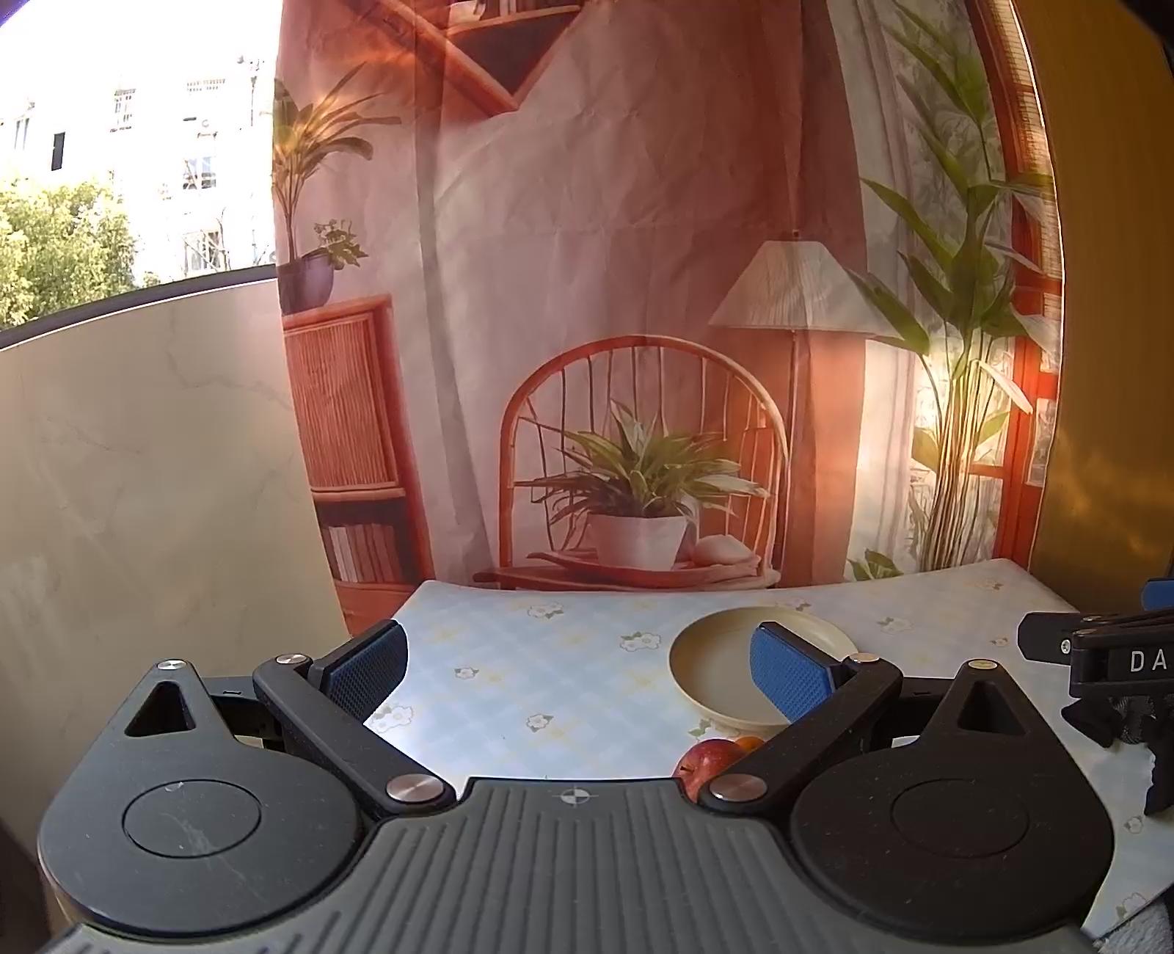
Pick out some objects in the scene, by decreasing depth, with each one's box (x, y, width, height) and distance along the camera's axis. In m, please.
beige plate: [668, 606, 189, 132]; 0.538 m
red apple: [673, 739, 74, 63]; 0.342 m

